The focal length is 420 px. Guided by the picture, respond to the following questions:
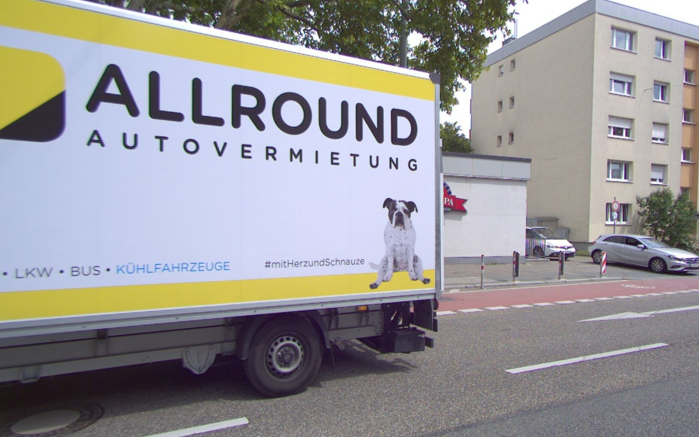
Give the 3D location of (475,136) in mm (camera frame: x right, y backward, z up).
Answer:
(1398, -4690, 864)

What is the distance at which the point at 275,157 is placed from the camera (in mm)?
3673

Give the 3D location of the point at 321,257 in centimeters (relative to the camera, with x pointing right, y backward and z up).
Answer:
(-26, -385, -34)

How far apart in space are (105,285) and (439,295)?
3.50 meters

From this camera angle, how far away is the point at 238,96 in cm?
357

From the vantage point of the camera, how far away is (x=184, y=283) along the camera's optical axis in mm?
3325

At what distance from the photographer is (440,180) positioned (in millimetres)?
4507

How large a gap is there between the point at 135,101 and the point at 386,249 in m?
2.49

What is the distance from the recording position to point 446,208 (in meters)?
4.52

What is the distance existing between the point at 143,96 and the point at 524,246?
22910 mm

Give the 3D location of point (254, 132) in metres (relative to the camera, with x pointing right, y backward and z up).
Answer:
(-0.80, -3.58, 0.70)

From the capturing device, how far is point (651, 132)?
29.7m

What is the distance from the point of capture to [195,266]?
3.35m

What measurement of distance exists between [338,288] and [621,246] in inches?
758

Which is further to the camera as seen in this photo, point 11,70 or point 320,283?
point 320,283

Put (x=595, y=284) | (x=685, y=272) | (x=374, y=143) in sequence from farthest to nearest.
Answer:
(x=685, y=272) > (x=595, y=284) > (x=374, y=143)

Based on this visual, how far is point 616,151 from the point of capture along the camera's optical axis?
92.5ft

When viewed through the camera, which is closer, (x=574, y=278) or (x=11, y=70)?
(x=11, y=70)

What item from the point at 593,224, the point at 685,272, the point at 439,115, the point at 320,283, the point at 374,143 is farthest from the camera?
the point at 593,224

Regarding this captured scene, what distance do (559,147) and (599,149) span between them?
8.21ft

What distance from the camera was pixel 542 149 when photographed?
3056 cm

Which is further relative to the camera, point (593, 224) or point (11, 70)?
point (593, 224)

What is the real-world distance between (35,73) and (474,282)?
428 centimetres
